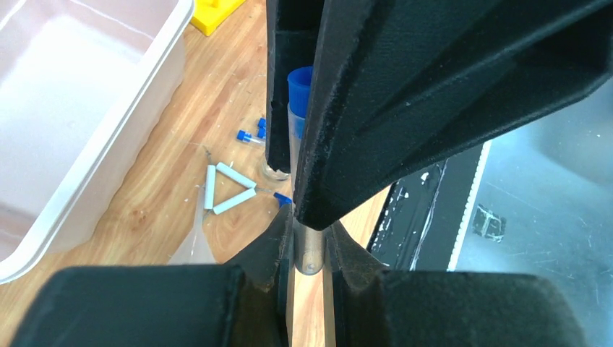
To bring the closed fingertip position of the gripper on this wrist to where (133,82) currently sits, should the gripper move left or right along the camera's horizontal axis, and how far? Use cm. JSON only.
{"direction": "left", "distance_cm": 14.4}

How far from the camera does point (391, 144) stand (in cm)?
7.4

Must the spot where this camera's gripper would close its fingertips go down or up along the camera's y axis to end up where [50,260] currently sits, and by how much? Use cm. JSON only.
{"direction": "down", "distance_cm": 7.2}

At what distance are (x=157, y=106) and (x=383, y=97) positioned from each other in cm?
35.1

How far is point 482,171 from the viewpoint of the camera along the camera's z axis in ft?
1.636

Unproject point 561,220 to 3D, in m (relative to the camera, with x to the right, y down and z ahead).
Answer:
(0.418, 0.073, 0.517)

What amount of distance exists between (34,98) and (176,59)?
0.593ft

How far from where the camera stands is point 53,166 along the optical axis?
0.349 meters

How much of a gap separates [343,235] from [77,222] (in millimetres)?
282

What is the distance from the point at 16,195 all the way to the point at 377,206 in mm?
428

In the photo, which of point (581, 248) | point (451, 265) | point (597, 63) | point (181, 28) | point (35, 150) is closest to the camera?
point (597, 63)

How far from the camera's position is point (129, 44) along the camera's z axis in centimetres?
38.8

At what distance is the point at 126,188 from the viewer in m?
0.367

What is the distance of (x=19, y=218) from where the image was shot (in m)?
0.328

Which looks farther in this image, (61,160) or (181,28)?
(61,160)

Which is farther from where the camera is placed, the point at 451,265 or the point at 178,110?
the point at 451,265

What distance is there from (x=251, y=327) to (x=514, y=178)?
1.905ft

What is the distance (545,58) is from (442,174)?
43.3cm

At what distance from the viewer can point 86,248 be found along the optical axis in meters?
0.343

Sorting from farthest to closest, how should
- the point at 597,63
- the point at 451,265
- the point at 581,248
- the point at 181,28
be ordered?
1. the point at 581,248
2. the point at 451,265
3. the point at 181,28
4. the point at 597,63

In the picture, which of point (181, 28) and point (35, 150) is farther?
point (35, 150)

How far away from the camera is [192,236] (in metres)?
0.353

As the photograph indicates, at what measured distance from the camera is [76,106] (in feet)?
1.208

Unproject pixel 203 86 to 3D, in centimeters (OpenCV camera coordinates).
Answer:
(-14.5, -12.1, 41.6)

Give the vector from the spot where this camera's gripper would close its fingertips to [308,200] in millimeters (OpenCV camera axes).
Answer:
(0, -12, -70)

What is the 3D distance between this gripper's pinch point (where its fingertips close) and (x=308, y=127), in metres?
0.083

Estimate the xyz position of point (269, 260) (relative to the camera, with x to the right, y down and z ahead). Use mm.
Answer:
(-11, 22, 84)
